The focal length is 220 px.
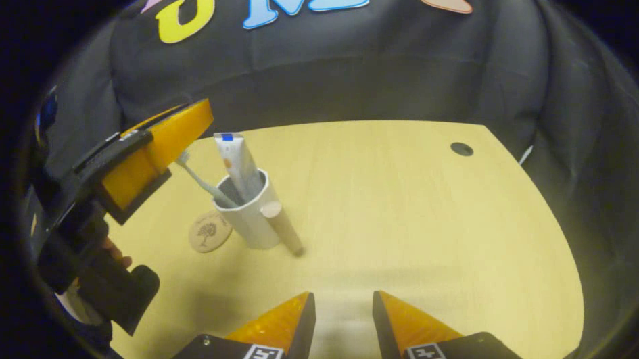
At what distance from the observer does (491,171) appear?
1.115 feet

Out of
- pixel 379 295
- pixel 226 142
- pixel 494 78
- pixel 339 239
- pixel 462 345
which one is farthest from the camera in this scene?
pixel 494 78

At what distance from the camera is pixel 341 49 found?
464mm

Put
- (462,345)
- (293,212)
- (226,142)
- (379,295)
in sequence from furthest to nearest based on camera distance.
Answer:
(293,212)
(226,142)
(379,295)
(462,345)

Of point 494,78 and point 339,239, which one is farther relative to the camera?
point 494,78

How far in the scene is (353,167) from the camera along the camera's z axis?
1.351 ft

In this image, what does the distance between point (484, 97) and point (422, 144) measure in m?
0.307

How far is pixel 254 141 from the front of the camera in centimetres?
56.4

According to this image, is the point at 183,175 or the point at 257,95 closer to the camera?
the point at 183,175

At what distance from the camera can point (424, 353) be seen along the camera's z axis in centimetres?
5.2

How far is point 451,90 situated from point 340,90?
30.7 cm

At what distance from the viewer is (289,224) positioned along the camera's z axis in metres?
0.230

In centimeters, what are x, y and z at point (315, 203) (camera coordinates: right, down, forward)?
(-0.7, 4.4, 35.5)

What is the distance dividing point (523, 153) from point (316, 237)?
76.2 centimetres

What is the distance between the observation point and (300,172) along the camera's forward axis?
0.424 m

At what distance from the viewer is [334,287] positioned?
0.238 m

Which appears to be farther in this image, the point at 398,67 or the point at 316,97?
the point at 316,97

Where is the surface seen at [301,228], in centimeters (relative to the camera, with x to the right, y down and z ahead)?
(-2.9, 8.2, 32.0)

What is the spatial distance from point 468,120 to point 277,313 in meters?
0.684

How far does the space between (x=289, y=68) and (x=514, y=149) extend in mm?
764

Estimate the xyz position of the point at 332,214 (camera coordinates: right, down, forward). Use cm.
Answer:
(1.9, 6.1, 33.0)

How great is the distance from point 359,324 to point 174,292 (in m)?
0.294

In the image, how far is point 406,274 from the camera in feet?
0.760
